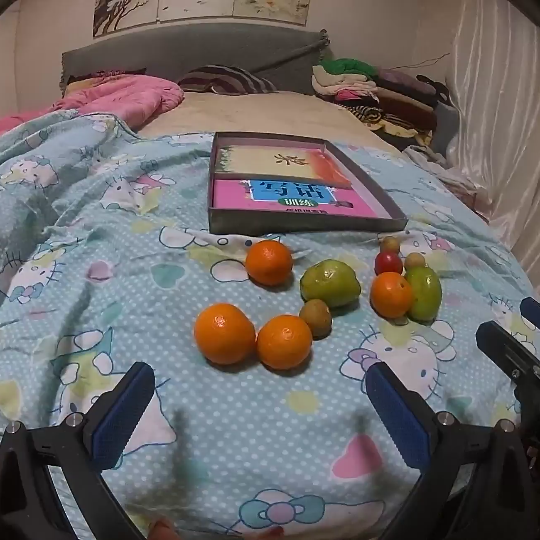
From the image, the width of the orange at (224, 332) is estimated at 3.6 cm.
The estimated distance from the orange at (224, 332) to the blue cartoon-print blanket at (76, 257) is 18.0 cm.
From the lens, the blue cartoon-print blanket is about 20.3 cm away.
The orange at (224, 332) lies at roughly 14.8 cm from the camera.
